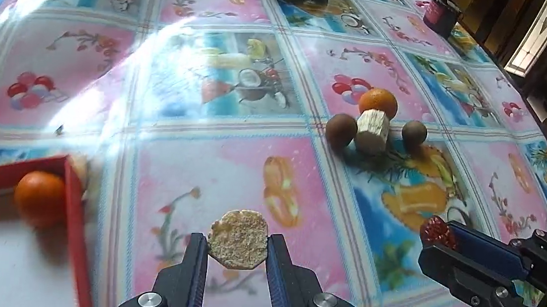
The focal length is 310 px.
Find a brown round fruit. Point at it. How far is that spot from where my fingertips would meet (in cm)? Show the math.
Where the fingertips would meet: at (234, 252), depth ≈ 13.1 cm
Brown round fruit: at (341, 129), depth ≈ 21.1 cm
Forward = object depth - fingertip depth = 21.1 - 13.1 = 8.0 cm
Right of the fingertips ≈ 7.8 cm
Down from the fingertips ≈ -6.6 cm
Total distance = sqrt(forward^2 + right^2 + down^2) = sqrt(8.0^2 + 7.8^2 + (-6.6)^2) = 13.0 cm
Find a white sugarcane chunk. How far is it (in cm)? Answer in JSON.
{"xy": [372, 124], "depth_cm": 21.3}
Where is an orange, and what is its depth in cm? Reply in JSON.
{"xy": [39, 196], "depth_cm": 14.8}
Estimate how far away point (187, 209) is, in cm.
18.9
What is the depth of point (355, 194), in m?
0.207
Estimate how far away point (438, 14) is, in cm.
37.5
